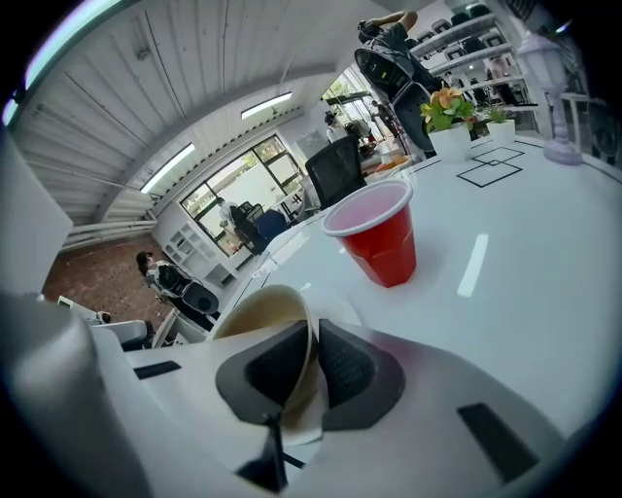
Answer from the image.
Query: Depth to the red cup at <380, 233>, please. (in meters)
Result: 0.09 meters
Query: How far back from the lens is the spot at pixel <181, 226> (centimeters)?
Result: 307 centimeters
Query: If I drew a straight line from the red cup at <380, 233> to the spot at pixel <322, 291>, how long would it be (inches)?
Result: 4 inches
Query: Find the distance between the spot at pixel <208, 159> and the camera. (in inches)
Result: 120 inches
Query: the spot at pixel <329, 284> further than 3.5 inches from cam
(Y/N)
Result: Y
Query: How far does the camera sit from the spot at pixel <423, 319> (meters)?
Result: 0.09 meters
